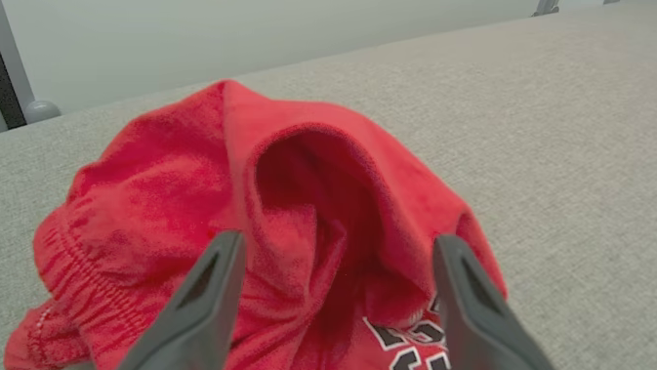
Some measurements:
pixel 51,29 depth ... 56.6 centimetres
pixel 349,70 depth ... 42.7 centimetres
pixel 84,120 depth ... 35.4 centimetres
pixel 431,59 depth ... 45.2 centimetres
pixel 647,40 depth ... 52.7 centimetres
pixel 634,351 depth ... 20.3 centimetres
